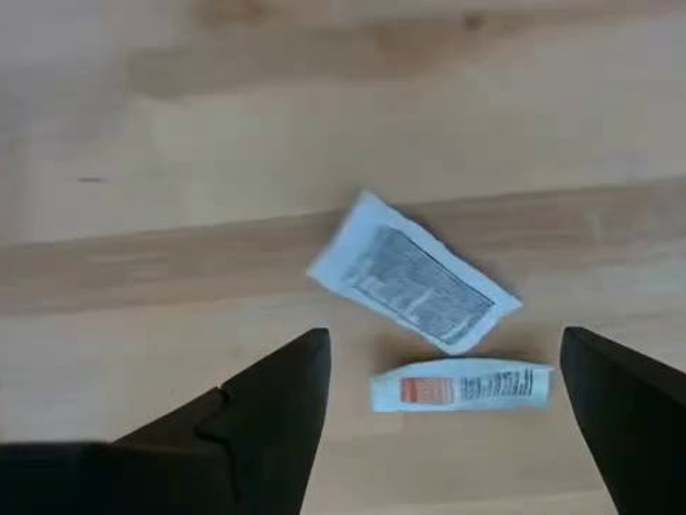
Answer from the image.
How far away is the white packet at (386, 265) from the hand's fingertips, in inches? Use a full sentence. The white packet at (386, 265) is located 1.4 inches from the end effector's fingertips.
